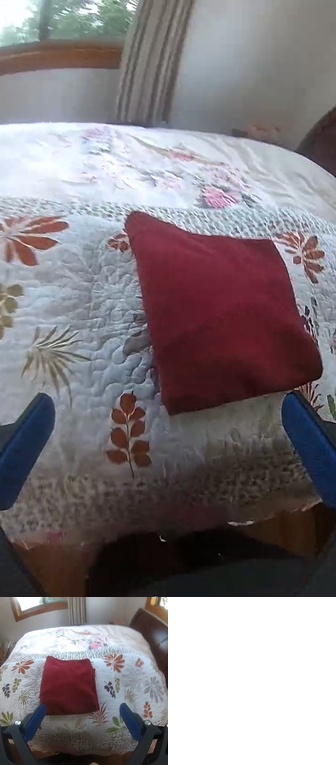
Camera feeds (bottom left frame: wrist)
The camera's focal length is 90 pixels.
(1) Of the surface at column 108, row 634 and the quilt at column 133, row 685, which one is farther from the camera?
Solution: the surface at column 108, row 634
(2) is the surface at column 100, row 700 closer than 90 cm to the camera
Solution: Yes
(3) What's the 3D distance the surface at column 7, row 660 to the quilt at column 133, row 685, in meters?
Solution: Estimated: 1.018 m.
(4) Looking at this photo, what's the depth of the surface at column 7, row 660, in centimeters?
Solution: Roughly 56.2 cm.
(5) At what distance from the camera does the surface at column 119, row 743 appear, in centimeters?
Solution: Its depth is about 37.0 cm.
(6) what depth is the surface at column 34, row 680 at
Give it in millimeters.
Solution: Its depth is about 448 mm.
